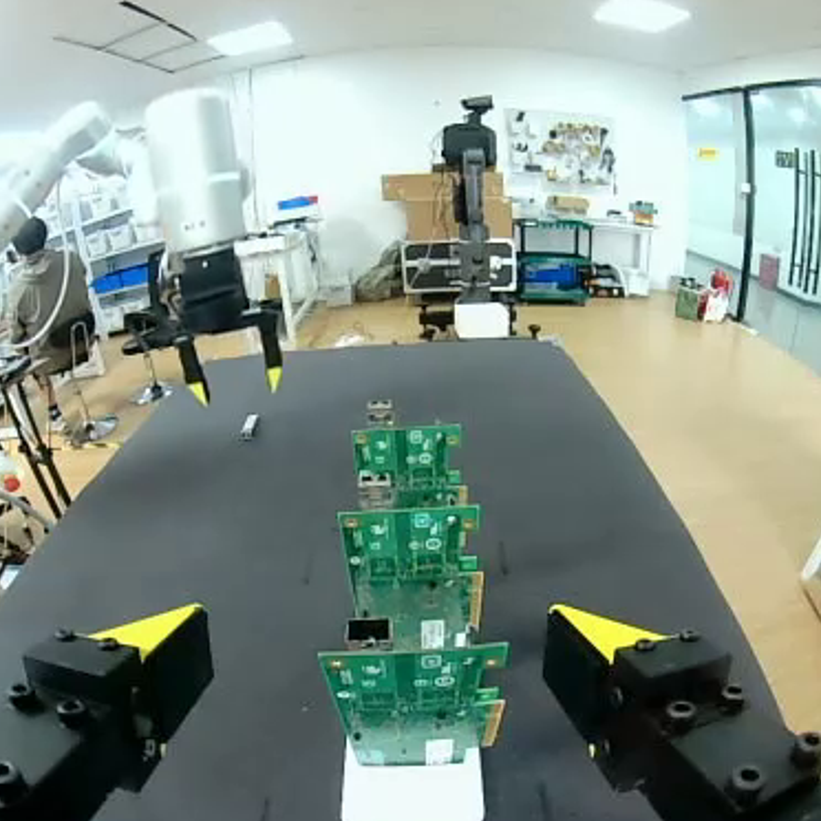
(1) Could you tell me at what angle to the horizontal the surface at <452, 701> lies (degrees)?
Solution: 89
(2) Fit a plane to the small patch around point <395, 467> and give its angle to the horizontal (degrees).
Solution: 89
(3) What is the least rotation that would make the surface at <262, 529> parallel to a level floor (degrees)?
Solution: 0
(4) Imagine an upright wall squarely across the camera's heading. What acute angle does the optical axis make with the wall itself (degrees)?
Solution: 63
